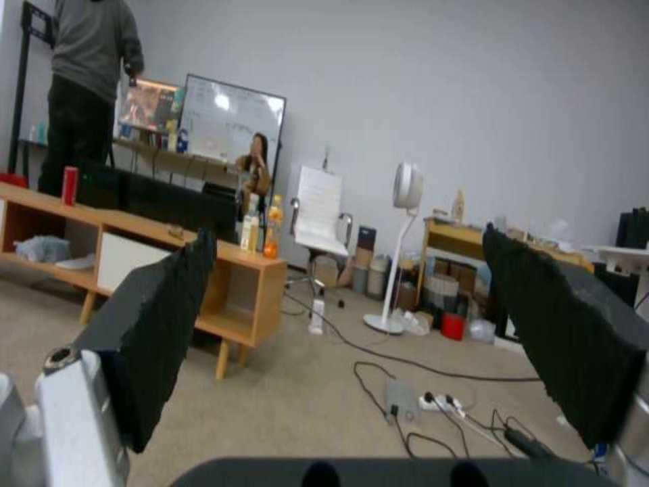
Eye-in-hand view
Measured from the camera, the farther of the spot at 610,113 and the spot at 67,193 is the spot at 610,113.
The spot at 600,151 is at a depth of 13 feet.
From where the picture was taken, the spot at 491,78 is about 13 feet away.
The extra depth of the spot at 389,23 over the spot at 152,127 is 5 feet.
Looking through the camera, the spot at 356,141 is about 14 feet away.
